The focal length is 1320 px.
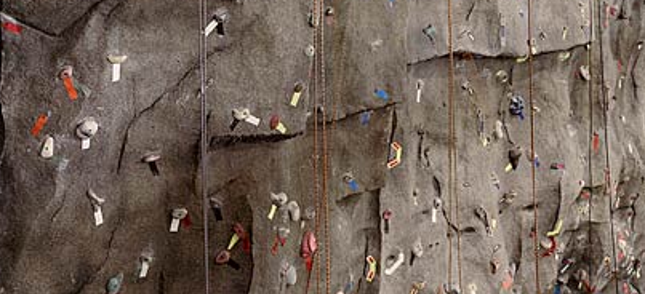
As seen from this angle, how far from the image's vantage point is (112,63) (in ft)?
19.3

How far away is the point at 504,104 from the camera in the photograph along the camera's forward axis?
9.79 metres

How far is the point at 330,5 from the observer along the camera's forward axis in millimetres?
7107

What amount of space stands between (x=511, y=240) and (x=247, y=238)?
382 centimetres

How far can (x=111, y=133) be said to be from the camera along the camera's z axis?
5952mm

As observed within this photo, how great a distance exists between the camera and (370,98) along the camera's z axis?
7.45m

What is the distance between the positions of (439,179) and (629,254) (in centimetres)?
407

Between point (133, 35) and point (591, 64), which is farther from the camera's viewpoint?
point (591, 64)

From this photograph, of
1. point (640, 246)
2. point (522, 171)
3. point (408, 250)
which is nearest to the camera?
point (408, 250)

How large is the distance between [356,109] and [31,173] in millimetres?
2190

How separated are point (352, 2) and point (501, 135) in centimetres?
286

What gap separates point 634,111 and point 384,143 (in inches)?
199

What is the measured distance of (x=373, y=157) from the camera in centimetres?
783

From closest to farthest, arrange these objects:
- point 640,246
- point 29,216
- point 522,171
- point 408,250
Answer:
point 29,216 < point 408,250 < point 522,171 < point 640,246

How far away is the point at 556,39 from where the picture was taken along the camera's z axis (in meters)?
10.1

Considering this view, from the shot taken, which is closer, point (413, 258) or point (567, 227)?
point (413, 258)

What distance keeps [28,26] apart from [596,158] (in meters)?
6.71

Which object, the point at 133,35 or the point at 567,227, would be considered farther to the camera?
the point at 567,227

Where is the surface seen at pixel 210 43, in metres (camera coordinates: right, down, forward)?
(-0.51, -0.47, 6.23)

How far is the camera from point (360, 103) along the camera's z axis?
291 inches

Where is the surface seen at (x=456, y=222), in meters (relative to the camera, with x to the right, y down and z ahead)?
(0.93, 0.52, 9.09)

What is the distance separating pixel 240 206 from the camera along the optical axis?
6590 mm

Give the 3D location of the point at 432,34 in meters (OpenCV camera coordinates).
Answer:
(0.70, -0.72, 8.44)
